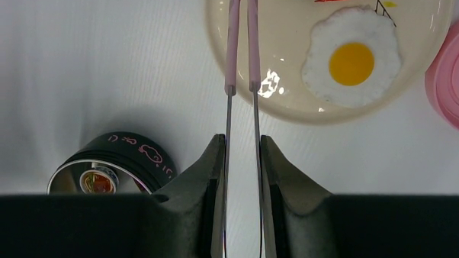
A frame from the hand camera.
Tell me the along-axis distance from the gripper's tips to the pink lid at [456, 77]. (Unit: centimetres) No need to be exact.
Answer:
11
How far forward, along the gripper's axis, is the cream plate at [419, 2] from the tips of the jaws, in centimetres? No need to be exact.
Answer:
14
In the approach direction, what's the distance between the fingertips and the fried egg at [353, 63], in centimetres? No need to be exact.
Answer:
12
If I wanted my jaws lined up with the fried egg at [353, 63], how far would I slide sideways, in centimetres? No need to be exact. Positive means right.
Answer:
10
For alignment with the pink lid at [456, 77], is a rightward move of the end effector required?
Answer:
yes
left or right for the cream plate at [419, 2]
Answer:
right
